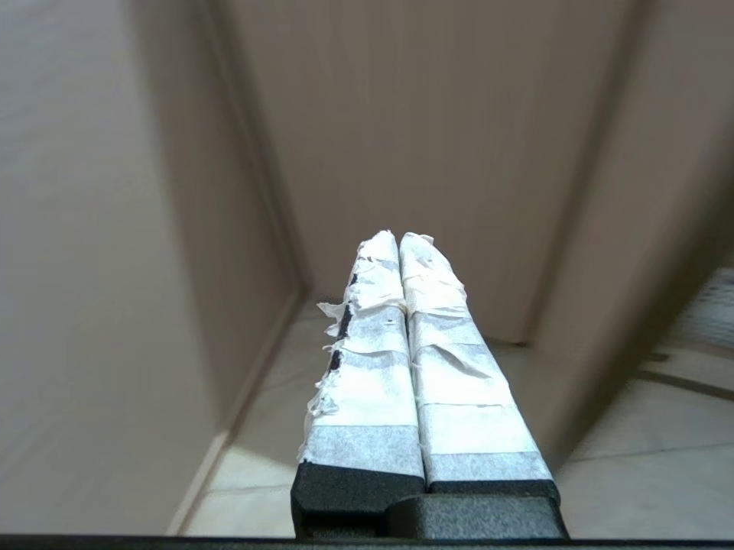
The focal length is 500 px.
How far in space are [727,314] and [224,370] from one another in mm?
820

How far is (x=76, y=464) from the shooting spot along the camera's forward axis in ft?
1.812

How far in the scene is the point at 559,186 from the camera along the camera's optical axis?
596 mm

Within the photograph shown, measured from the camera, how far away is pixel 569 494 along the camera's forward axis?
0.808 metres

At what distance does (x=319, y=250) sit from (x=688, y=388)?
2.327 feet

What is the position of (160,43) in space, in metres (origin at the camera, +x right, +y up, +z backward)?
(-0.232, 0.261, -0.550)

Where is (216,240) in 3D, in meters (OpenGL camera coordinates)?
(-0.223, 0.052, -0.730)

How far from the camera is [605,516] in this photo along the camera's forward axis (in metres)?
0.780

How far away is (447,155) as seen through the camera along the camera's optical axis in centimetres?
60.8

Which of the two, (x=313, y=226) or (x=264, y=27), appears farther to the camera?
(x=313, y=226)

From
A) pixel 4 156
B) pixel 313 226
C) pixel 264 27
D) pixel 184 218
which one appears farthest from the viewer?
pixel 313 226

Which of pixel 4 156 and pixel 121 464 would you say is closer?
pixel 4 156

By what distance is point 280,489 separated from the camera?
83.9 cm

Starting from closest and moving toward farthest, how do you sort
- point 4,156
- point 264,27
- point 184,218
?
point 4,156, point 264,27, point 184,218

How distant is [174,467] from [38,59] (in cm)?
58.6

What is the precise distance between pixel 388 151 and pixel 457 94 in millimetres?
125

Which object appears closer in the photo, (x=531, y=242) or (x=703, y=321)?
(x=531, y=242)

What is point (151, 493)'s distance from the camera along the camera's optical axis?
27.70 inches

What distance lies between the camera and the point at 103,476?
60.1 centimetres

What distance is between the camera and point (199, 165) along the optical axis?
658mm

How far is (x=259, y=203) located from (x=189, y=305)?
8.84 inches

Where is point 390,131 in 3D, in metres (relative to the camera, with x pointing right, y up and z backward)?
(0.028, 0.176, -0.606)

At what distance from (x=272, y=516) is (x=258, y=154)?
0.589 m
